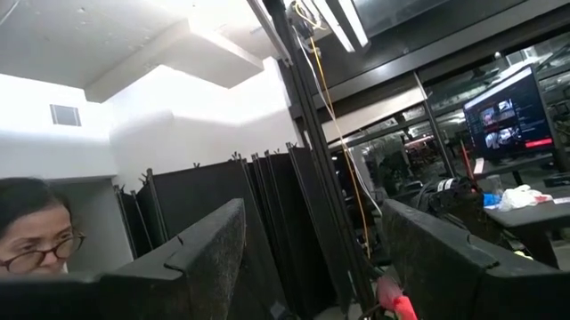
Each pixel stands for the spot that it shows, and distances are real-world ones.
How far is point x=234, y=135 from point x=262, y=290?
188cm
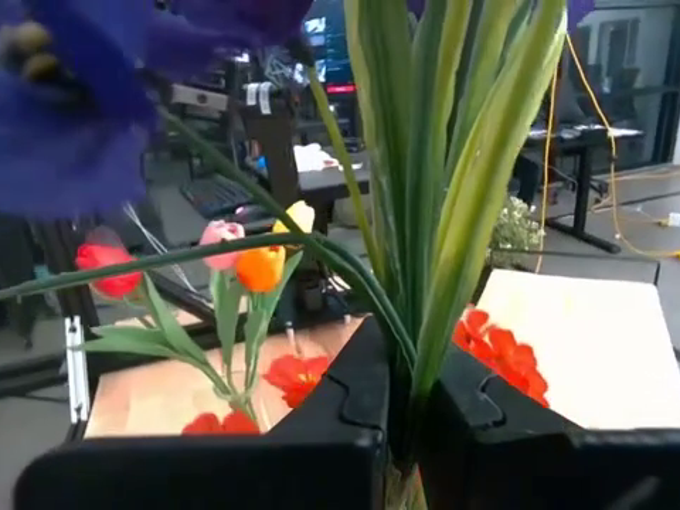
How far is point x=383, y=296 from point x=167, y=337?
35cm
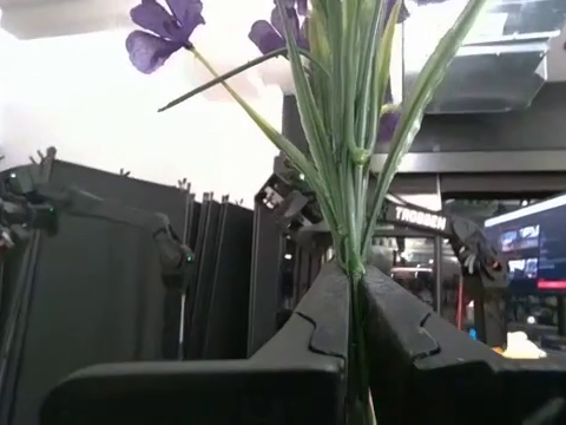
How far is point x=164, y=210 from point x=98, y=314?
71cm
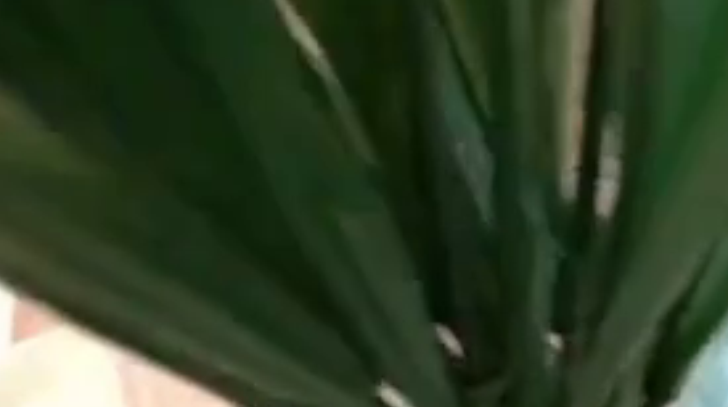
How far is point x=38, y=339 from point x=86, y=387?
3cm
